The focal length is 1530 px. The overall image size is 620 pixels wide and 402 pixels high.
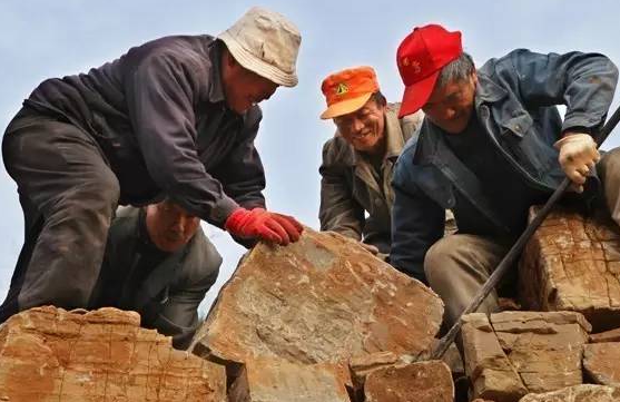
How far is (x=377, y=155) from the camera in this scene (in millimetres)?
8444

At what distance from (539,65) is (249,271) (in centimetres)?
180

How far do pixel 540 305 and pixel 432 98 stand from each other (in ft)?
3.41

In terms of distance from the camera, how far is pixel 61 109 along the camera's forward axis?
686cm

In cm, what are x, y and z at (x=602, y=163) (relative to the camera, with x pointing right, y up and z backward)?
(131, 17, -680)

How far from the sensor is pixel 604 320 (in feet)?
20.8

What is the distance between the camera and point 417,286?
21.0 feet

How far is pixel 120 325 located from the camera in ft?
18.9

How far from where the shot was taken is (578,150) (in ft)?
21.3

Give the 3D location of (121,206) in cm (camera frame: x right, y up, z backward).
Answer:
(-87, -3, -711)

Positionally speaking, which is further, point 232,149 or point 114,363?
point 232,149

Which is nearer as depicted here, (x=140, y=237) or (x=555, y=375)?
(x=555, y=375)

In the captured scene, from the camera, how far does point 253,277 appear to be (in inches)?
243

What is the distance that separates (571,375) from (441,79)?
156 cm

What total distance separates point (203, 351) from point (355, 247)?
0.92 meters

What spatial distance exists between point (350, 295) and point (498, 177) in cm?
105

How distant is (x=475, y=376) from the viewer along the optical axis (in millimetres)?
5980

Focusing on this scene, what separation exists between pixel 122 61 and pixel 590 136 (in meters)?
2.12

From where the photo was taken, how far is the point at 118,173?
6862 mm

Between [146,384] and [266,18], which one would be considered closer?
[146,384]

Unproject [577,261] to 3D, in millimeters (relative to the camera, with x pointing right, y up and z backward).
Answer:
(1148, -258, -6526)
